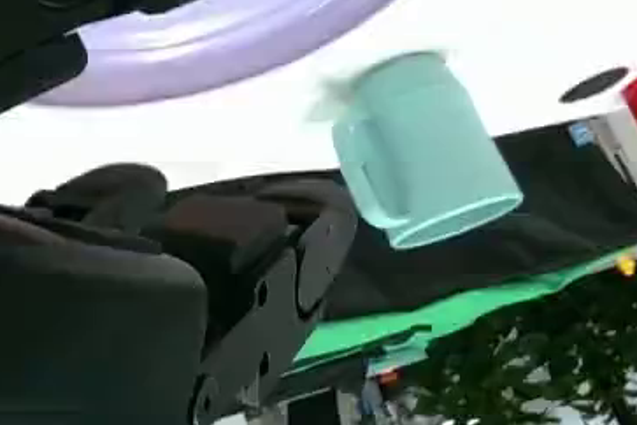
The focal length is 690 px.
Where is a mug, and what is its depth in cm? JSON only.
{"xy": [425, 174], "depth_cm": 36.0}
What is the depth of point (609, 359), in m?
3.772
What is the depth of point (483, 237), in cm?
87.3
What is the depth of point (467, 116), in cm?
38.1
